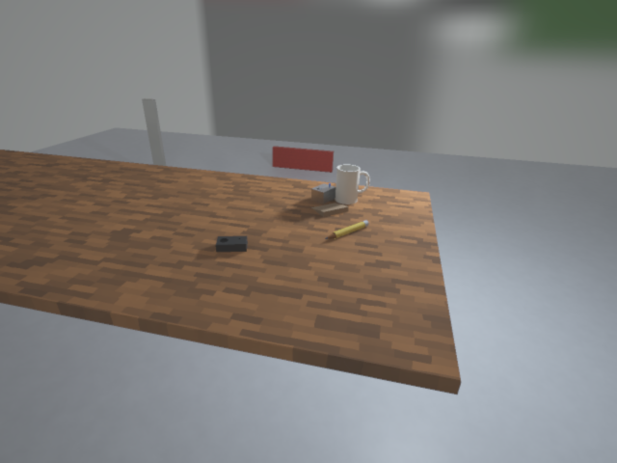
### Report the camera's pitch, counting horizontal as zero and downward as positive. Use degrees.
27°.

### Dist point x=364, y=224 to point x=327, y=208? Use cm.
13.3 centimeters.

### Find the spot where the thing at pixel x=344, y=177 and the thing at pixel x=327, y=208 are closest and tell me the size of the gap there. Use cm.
0.9 centimeters.

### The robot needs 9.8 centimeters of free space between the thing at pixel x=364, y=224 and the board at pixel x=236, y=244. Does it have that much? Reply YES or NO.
YES.

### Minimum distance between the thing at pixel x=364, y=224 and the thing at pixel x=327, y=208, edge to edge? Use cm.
8.9 centimeters.

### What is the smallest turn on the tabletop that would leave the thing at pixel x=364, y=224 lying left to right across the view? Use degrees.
39°.

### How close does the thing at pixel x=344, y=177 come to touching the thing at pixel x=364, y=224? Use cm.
13.7 centimeters.

